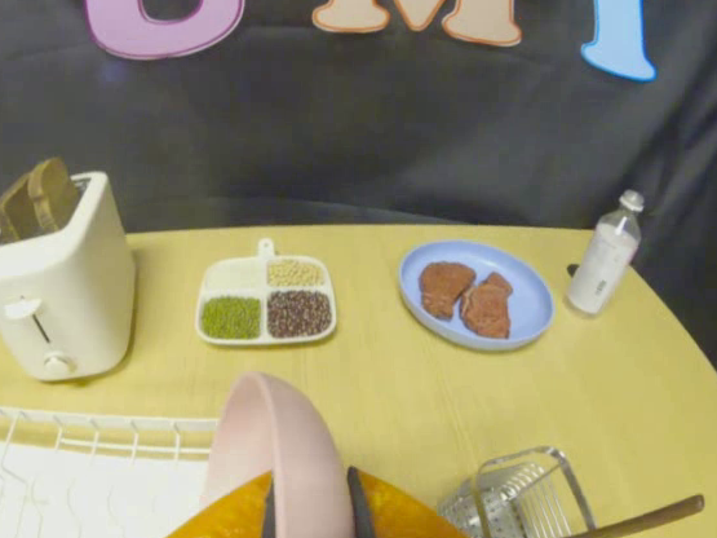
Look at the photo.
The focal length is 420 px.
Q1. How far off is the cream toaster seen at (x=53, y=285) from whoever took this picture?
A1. 29.1 cm

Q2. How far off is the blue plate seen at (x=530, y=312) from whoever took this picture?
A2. 49.2 cm

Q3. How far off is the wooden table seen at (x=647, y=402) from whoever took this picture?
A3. 39.5 cm

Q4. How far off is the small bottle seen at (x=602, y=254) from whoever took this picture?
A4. 46.1 cm

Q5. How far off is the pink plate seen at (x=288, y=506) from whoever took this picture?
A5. 9.0 cm

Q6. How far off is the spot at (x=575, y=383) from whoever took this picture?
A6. 41.6 cm

